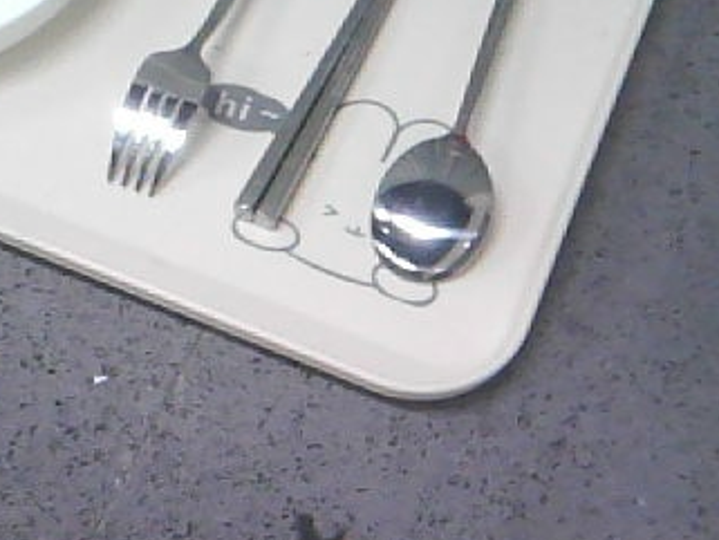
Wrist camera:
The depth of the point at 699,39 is 40.8 cm.
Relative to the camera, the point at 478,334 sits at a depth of 33.2 cm.
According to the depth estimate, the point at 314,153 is 36.6 cm from the camera.
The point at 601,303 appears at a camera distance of 34.4 cm.
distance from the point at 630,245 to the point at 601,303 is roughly 2.5 cm
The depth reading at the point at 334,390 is 32.1 cm.
